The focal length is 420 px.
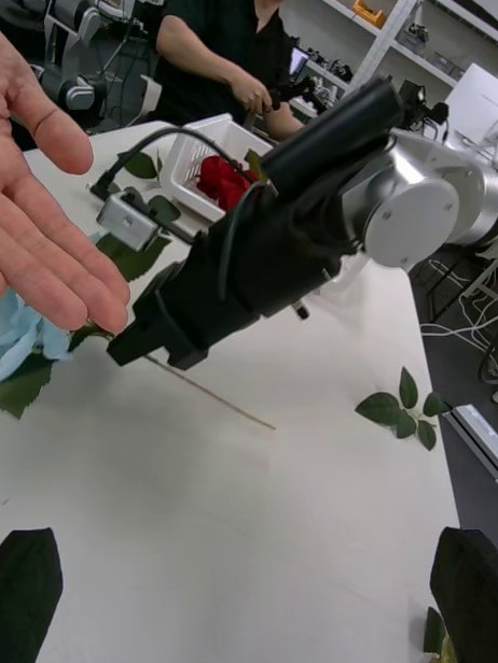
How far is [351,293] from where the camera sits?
2.661ft

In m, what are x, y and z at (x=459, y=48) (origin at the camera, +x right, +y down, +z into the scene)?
(2.310, -3.110, 4.595)

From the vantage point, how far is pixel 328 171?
0.893ft

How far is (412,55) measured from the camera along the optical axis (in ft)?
14.989

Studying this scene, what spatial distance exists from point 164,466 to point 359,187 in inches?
10.36

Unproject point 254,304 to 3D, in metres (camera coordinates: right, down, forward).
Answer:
(0.004, -0.020, 0.310)

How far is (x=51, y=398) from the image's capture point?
34.9 cm

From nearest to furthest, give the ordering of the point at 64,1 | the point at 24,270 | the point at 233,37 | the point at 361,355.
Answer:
1. the point at 24,270
2. the point at 361,355
3. the point at 233,37
4. the point at 64,1

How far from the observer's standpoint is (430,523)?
0.455 metres

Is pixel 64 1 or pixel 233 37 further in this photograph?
pixel 64 1

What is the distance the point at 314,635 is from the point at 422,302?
11.275 ft

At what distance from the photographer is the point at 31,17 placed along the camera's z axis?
3259 mm

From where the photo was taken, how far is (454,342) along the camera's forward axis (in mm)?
3155

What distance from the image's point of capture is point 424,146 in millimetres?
264

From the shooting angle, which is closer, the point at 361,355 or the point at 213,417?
the point at 213,417

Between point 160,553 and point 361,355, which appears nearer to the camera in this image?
point 160,553

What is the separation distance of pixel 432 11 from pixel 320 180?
18.895 ft

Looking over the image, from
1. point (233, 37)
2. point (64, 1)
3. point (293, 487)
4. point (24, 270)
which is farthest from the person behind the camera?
point (64, 1)

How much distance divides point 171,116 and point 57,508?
1.448 metres

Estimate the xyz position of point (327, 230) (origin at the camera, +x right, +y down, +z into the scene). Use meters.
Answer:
(0.051, -0.066, 0.275)

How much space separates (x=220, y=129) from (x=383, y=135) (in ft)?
2.075

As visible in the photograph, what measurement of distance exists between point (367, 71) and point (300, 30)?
3.134 ft

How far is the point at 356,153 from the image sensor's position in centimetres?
26.7
